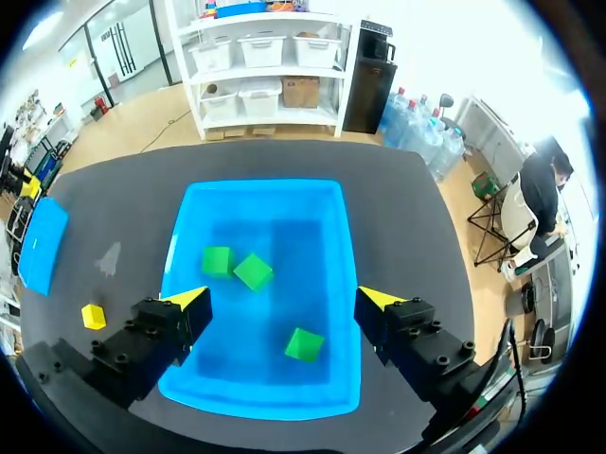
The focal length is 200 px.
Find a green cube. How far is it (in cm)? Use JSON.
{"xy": [256, 273], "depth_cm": 19.5}
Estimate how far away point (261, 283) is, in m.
0.20
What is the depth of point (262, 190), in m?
0.21
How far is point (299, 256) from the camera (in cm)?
23.6
